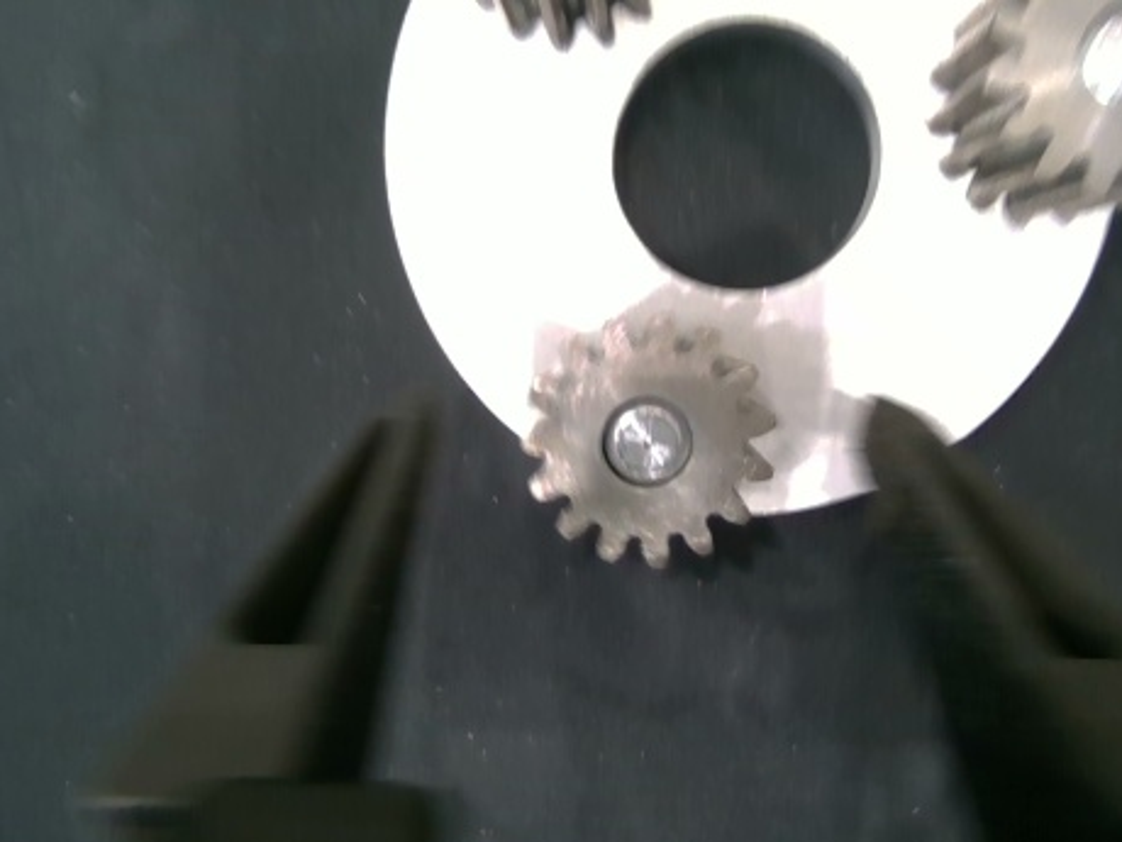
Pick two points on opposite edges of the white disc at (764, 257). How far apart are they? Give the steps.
Actual size ~ 13.1 cm
Edges: (403, 257), (1096, 257)
Size in pixels = 1096 - 403 = 693 px
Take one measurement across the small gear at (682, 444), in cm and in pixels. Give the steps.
Actual size ~ 3.5 cm
Edges: (537, 425), (762, 456)
Size in pixels = sqrt((762 - 537)**2 + (456 - 425)**2) = 227 px
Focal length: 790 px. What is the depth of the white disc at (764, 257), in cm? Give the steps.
Depth = focal length * actual size / size in pixels = 790 * 13.1 / 693 = 14.9 cm
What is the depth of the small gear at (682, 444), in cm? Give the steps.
Depth = focal length * actual size / size in pixels = 790 * 3.5 / 227 = 12.2 cm
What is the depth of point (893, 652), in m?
0.171
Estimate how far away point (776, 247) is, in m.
0.156
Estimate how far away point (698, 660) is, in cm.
17.3
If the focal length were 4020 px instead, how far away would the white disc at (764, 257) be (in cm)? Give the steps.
Depth = focal length * actual size / size in pixels = 4020 * 13.1 / 693 = 76.0 cm
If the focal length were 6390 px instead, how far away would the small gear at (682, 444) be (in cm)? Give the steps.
Depth = focal length * actual size / size in pixels = 6390 * 3.5 / 227 = 98.5 cm
